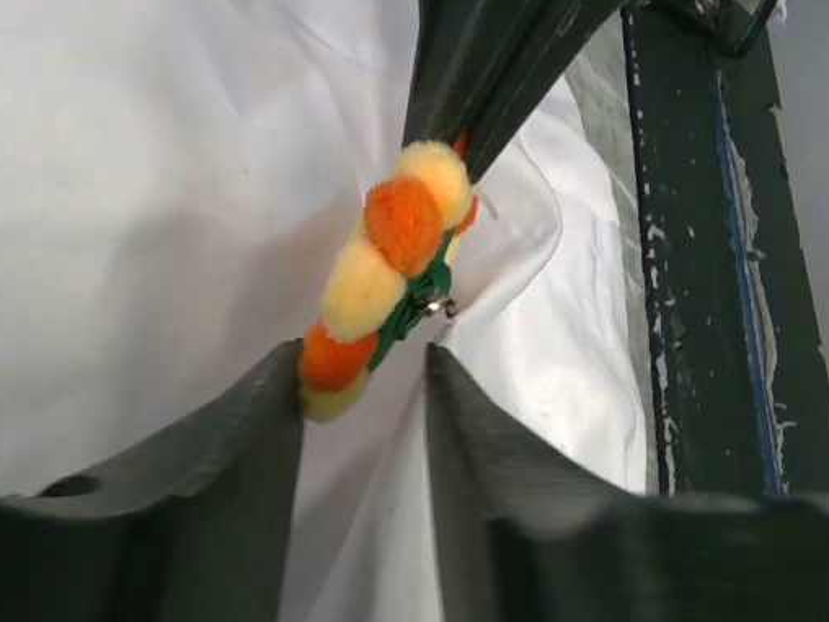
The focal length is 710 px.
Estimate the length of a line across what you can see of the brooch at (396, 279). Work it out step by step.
True size ≈ 5.3 cm
Edges: (346, 410), (449, 144)
Size in pixels = √((449 − 346)² + (410 − 144)²) = 285 px
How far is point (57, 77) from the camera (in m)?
0.179
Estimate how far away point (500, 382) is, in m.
0.216
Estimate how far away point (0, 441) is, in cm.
14.7
